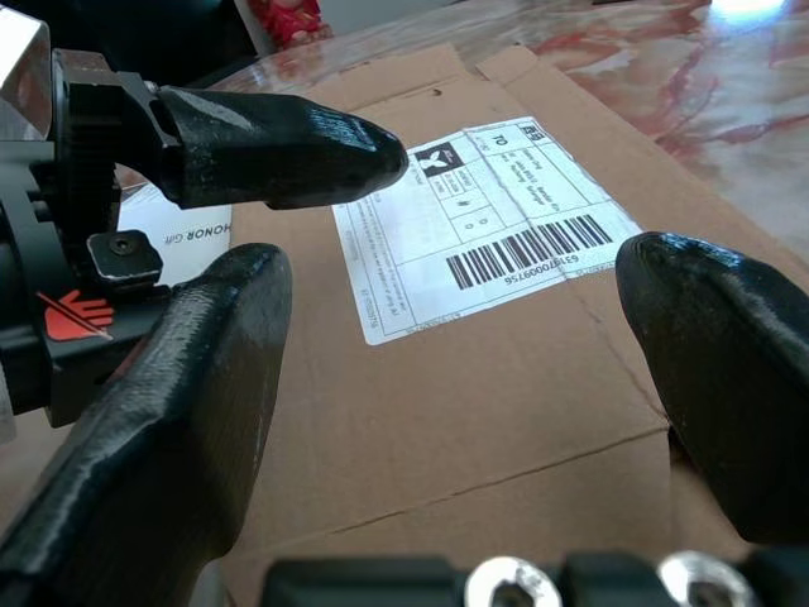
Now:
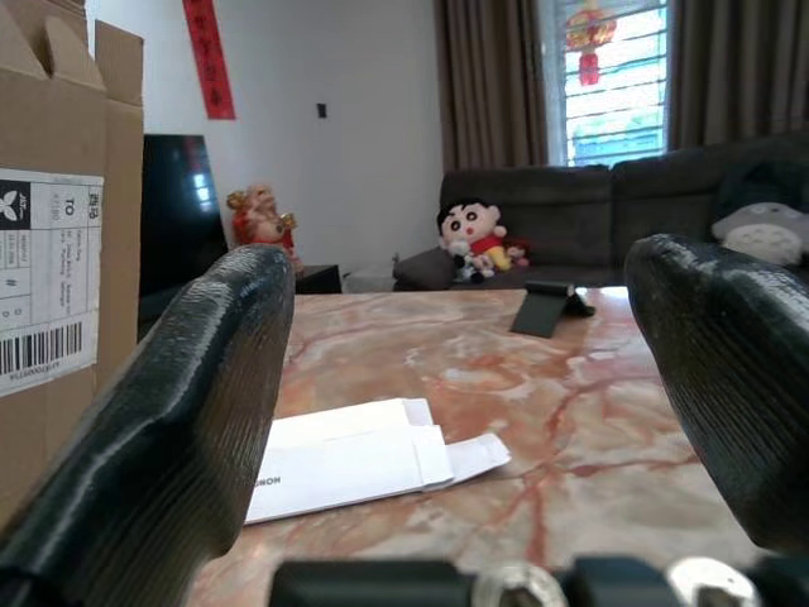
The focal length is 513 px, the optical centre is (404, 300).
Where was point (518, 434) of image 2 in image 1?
[618, 102]
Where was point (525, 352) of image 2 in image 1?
[619, 20]
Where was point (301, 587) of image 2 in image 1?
on the gripper
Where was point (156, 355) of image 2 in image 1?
on the gripper
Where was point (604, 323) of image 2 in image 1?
out of view
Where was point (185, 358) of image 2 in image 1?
on the gripper
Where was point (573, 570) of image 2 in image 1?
on the gripper
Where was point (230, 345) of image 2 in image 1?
on the gripper
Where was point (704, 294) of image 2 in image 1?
on the gripper
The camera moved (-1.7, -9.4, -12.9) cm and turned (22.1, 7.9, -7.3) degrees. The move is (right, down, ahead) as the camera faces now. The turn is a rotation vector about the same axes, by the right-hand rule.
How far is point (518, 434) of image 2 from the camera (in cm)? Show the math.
Match in image 1: (618, 102)
Lens distortion: small
With the camera's turn undone = (618, 102) rotated by (-22.1, -7.9, 7.3) degrees = (538, 334)
Shift in y = 334 - 434 = -100 px
Pixels from centre = 334 - 300 = 34 px
Depth = (focal length * move down - pixels from centre * move ahead) / shift = (513 * (-9.4) - 34 * (-12.9)) / (-100) = (-4822.2 - (-438.6)) / (-100) = -4383.6 / (-100) = 43.8 cm
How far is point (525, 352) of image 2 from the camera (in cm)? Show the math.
Match in image 1: (619, 20)
Lens distortion: small
With the camera's turn undone = (619, 20) rotated by (-22.1, -7.9, 7.3) degrees = (538, 268)
Shift in y = 268 - 352 = -84 px
Pixels from centre = 268 - 300 = -32 px
Depth = (focal length * move down - pixels from centre * move ahead) / shift = (513 * (-9.4) - (-32) * (-12.9)) / (-84) = (-4822.2 - 412.8) / (-84) = -5235 / (-84) = 62.3 cm
